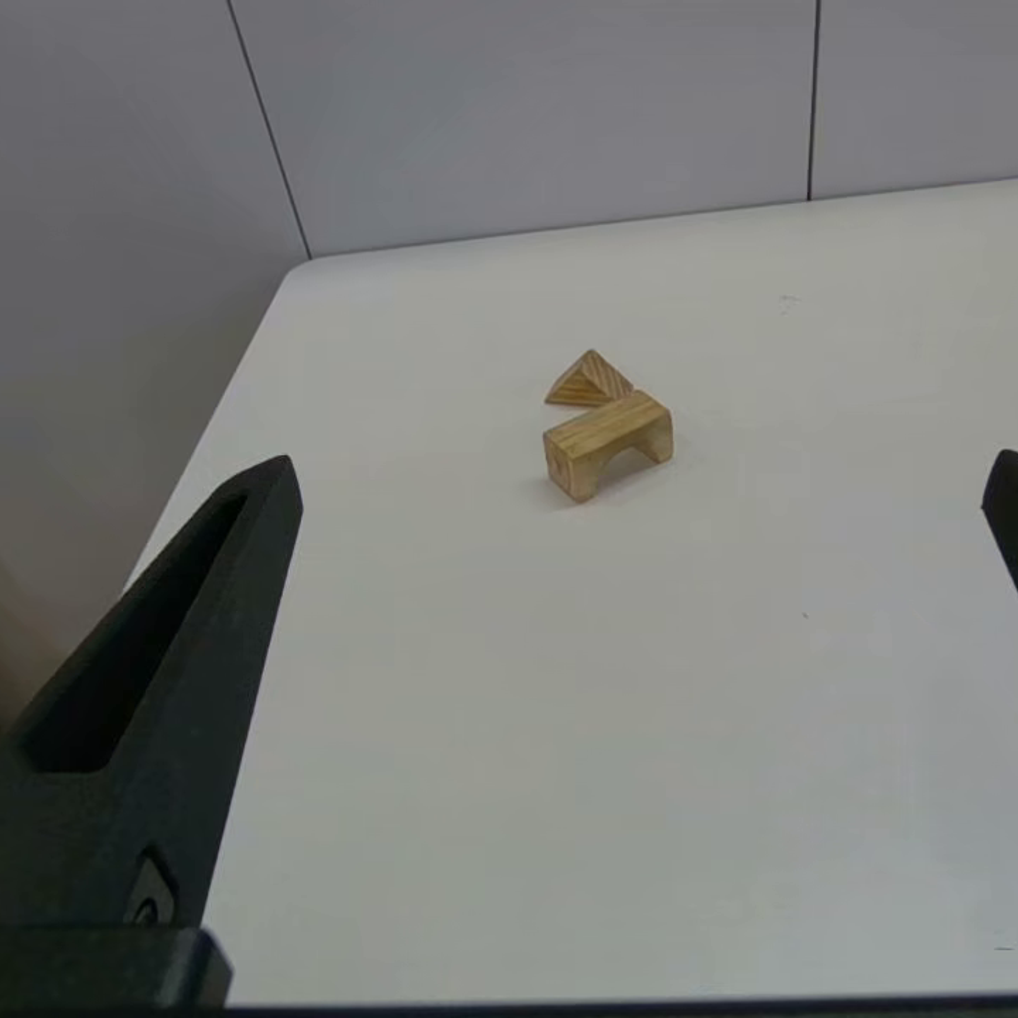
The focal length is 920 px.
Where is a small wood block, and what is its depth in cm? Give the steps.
Location: (622, 426)
Edges: (549, 473), (670, 417)
Size in the image = √((670 − 549)² + (473 − 417)²) = 133 px
Physical size ≈ 6.7 cm
Depth = focal length × physical size ÷ size in the image = 920 × 6.7 ÷ 133 = 46.3 cm
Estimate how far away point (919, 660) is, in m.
0.36
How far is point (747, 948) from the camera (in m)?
0.28
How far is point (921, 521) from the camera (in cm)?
42.3
